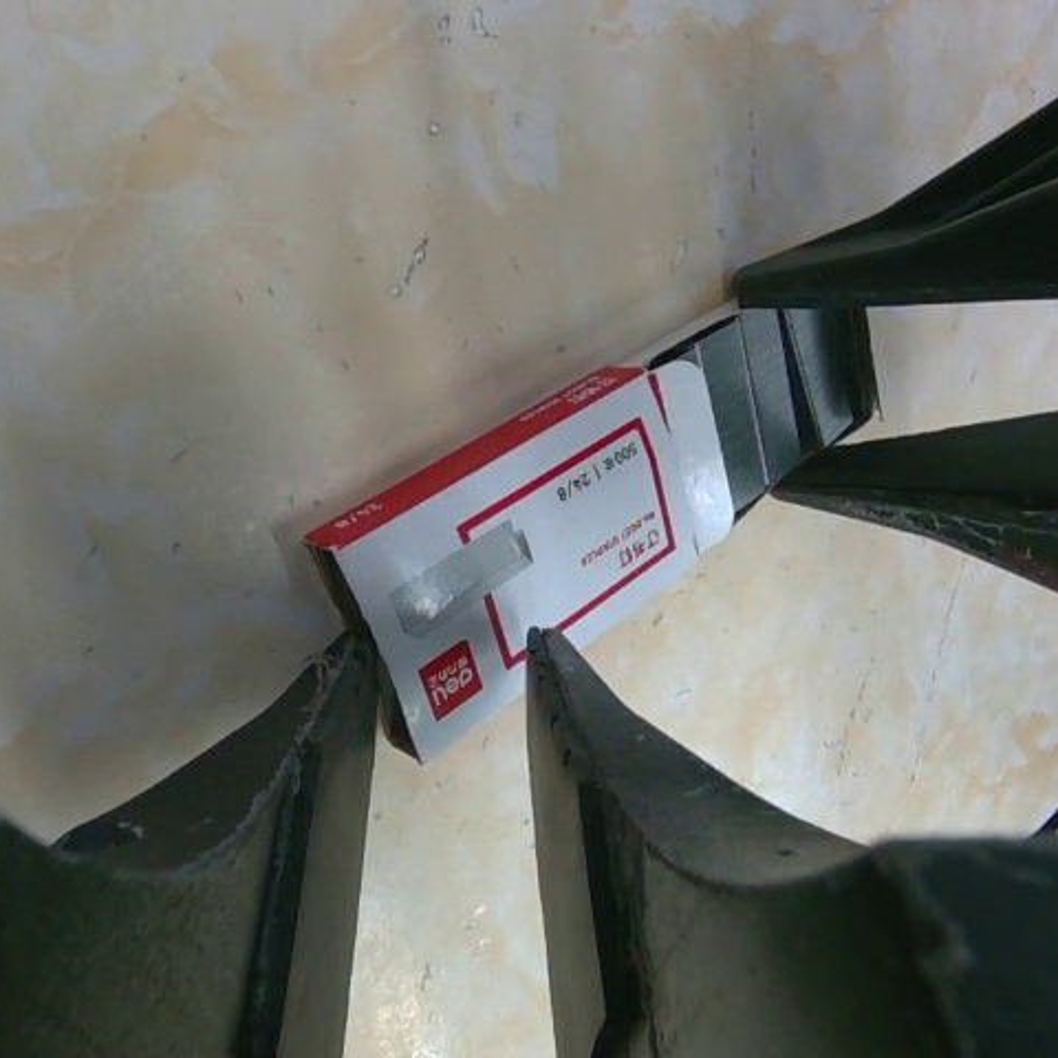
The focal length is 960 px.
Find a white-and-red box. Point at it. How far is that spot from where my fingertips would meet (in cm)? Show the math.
Where the fingertips would meet: at (445, 653), depth ≈ 14.9 cm
White-and-red box: at (563, 516), depth ≈ 15.8 cm
Ahead = object depth - fingertip depth = 15.8 - 14.9 = 0.9 cm
Right of the fingertips ≈ 1.9 cm
Down from the fingertips ≈ -2.1 cm
Straight-line distance = √(ahead² + right² + down²) = √(0.9² + 1.9² + (-2.1)²) = 3.0 cm
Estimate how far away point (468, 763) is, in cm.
17.0
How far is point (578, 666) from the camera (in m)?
0.12
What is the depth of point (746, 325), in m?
0.18
